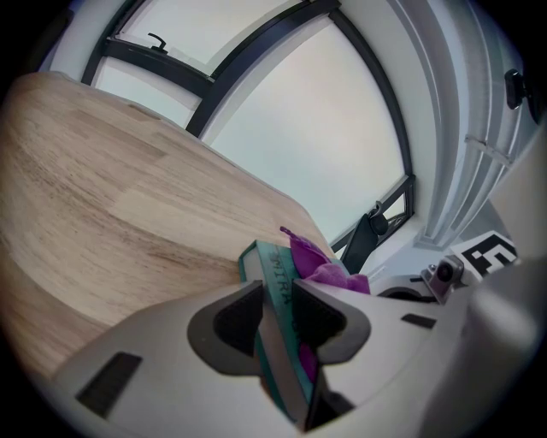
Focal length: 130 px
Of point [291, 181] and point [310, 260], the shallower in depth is point [310, 260].
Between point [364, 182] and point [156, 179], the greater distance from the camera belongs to point [364, 182].
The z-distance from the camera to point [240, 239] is 161 millimeters.
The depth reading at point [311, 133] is 658 millimeters.
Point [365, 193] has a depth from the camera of 1007 millimeters.
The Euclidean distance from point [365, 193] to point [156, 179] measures 1322 millimeters.
